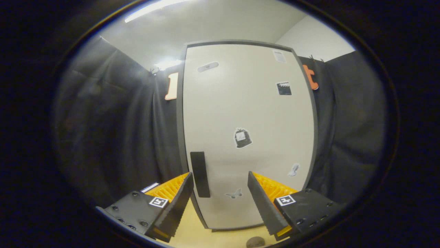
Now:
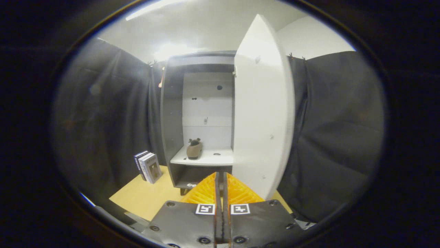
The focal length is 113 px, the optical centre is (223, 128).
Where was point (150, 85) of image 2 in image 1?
[154, 97]
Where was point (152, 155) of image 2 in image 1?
hidden
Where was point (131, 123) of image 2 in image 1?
[133, 146]
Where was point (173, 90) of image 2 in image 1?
hidden
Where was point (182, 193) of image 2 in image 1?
[215, 234]
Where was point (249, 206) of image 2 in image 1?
on the gripper
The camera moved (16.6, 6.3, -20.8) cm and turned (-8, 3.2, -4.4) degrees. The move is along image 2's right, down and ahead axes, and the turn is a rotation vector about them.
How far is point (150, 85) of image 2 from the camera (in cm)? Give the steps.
Same point in image 1: (154, 97)
Lens distortion: too large to triangulate
Estimated depth ~ 89.8 cm
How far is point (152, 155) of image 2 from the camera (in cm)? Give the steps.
Same point in image 1: hidden, so can't triangulate
Estimated depth ~ 69.1 cm
